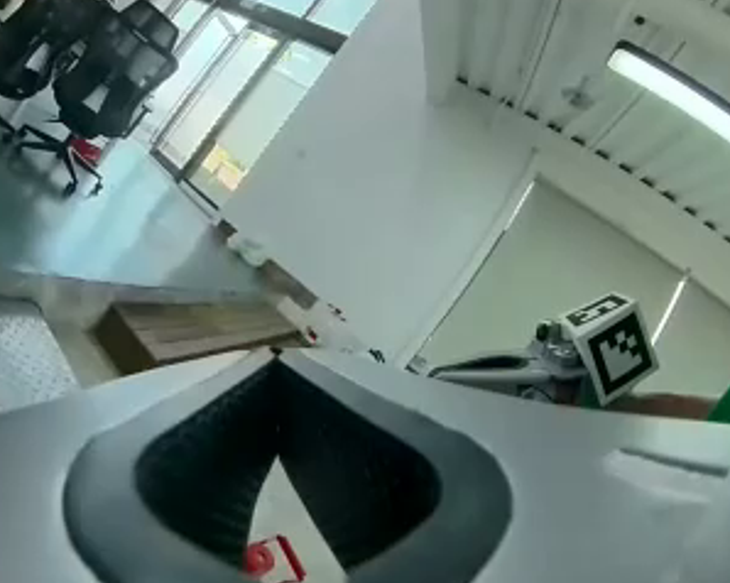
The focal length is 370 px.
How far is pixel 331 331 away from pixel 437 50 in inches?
98.32

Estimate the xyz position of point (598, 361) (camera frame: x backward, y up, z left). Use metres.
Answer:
(-0.309, -0.065, -0.192)

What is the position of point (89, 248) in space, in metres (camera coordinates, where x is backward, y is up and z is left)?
(-1.393, 0.127, 1.225)

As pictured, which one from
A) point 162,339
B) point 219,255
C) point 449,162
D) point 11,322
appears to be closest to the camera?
point 11,322

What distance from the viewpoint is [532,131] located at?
3182 millimetres

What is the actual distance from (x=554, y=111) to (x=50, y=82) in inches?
145.11

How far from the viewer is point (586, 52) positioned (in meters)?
1.99

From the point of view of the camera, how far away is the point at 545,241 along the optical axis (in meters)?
3.41

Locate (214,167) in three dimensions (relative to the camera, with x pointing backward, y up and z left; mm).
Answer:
(-4104, 1465, 1822)

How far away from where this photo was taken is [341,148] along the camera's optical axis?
3492mm

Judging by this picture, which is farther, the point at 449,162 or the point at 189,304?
the point at 449,162

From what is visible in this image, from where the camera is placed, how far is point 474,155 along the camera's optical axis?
3.31m

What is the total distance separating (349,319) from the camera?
3.47m

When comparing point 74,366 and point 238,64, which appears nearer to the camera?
point 74,366

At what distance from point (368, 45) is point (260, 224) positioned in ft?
7.45

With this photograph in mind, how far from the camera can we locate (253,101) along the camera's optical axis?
4040mm

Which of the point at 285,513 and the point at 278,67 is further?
the point at 278,67

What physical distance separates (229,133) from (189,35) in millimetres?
1982

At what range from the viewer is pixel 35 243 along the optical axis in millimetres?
1074

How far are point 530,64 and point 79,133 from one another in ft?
10.12

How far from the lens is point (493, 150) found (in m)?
3.29

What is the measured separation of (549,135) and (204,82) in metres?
4.28

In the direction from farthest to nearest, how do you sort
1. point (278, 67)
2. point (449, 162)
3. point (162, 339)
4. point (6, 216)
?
point (278, 67) → point (449, 162) → point (162, 339) → point (6, 216)
